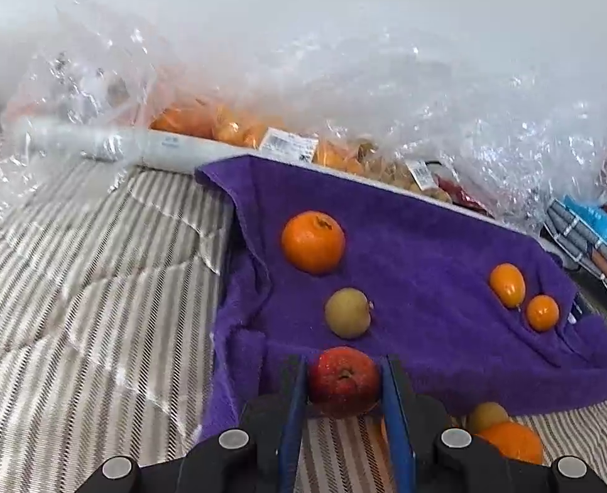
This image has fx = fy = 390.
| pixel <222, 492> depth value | 2.4 inches. |
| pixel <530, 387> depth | 7.6 inches. |
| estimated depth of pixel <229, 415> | 5.4 inches. |
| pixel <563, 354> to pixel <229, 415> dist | 11.0 inches. |
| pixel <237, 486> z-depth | 2.7 inches. |
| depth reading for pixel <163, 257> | 9.6 inches. |
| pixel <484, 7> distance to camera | 16.5 inches. |
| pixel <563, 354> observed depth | 10.3 inches. |
